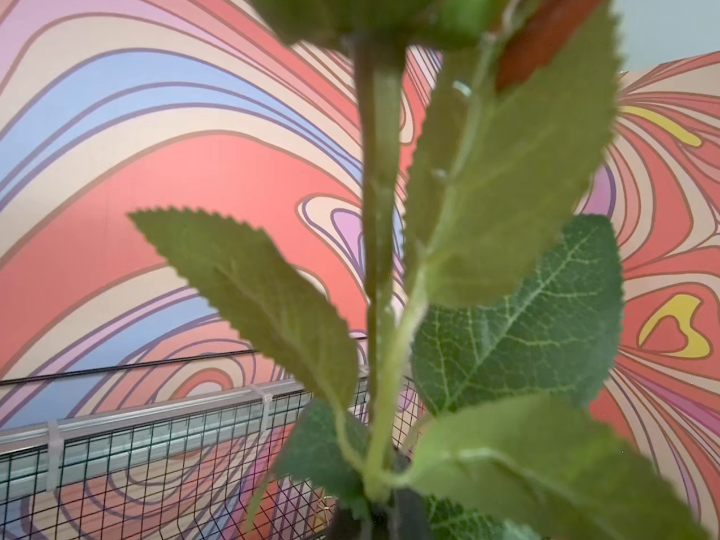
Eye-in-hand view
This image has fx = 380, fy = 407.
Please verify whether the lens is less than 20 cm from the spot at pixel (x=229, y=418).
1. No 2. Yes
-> 1. No
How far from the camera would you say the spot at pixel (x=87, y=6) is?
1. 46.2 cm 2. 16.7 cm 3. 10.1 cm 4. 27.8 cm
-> 4. 27.8 cm
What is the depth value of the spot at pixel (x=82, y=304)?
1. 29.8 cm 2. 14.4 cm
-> 1. 29.8 cm
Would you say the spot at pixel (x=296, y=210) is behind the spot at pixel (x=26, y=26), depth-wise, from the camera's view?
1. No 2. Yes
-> 2. Yes
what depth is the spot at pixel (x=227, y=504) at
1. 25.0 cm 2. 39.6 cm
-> 2. 39.6 cm
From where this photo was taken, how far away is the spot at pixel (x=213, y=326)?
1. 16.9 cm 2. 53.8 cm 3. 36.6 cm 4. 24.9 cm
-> 3. 36.6 cm
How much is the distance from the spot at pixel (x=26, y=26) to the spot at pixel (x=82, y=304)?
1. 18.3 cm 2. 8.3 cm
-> 1. 18.3 cm
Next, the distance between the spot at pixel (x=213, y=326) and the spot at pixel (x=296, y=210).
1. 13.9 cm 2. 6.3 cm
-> 1. 13.9 cm
